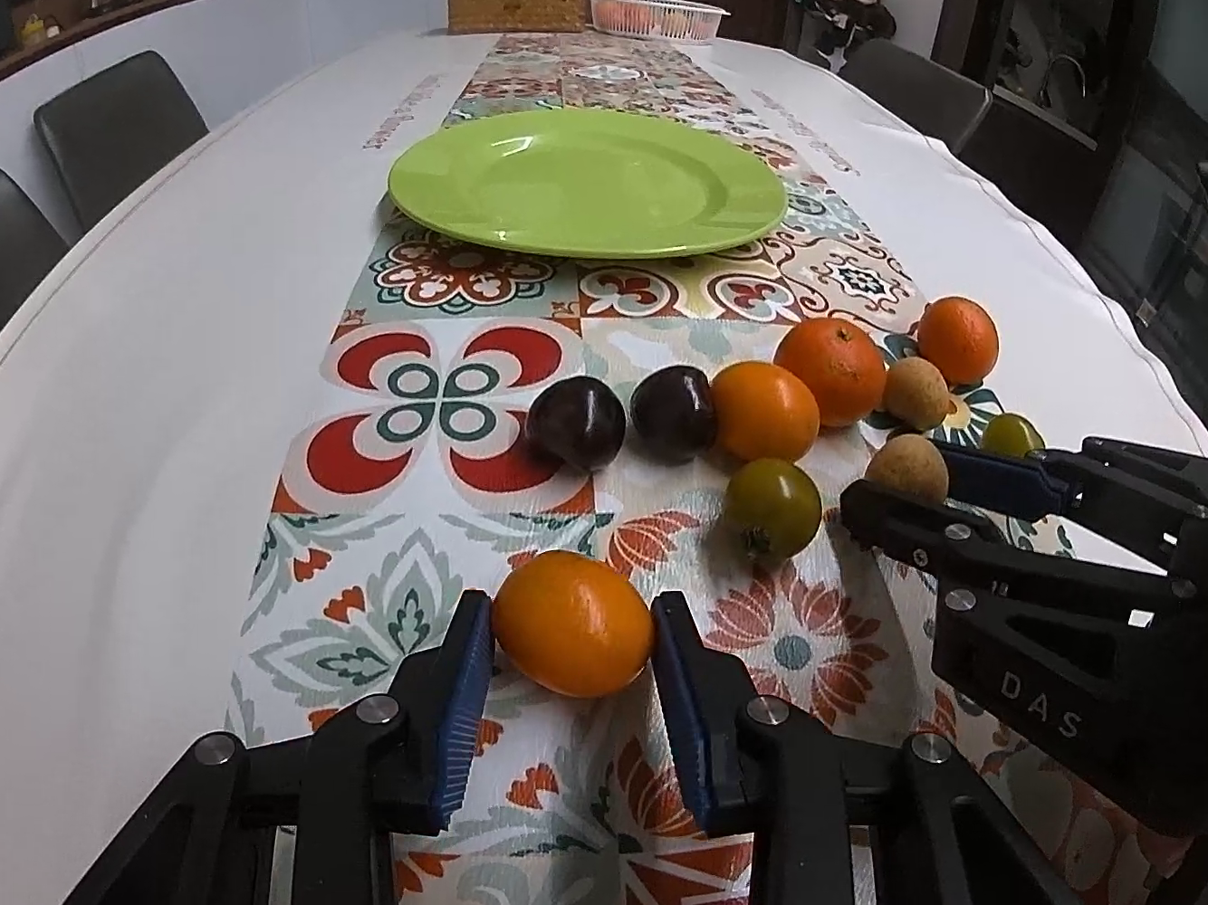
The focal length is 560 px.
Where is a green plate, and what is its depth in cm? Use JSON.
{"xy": [580, 182], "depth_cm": 28.7}
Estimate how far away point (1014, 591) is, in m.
0.089
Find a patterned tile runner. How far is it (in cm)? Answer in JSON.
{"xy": [570, 897], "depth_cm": 9.4}
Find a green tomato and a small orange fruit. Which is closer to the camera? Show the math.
Green tomato: pixel (771, 500), depth ~ 13.5 cm
Small orange fruit: pixel (570, 619), depth ~ 10.3 cm
Comparison: 10.3 < 13.5
Answer: small orange fruit
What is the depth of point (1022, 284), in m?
0.287
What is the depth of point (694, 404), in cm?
15.8
